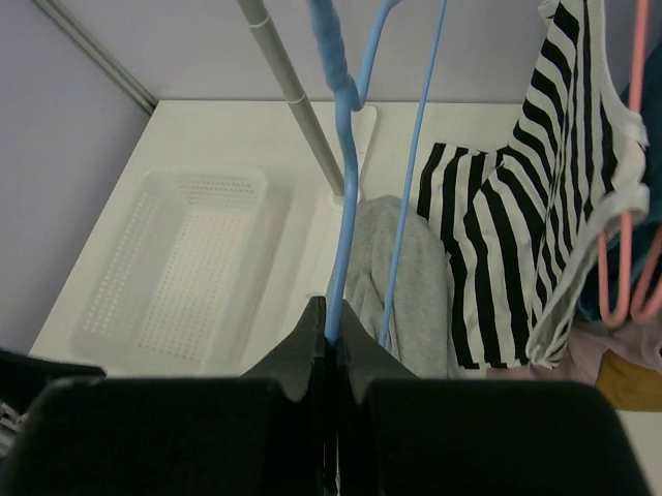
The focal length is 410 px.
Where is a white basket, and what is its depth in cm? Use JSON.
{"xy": [171, 305], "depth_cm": 69.6}
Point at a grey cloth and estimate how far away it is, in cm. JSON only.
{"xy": [419, 343], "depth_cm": 51.5}
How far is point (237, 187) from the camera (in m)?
0.67
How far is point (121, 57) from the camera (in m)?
0.83
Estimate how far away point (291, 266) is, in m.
0.66
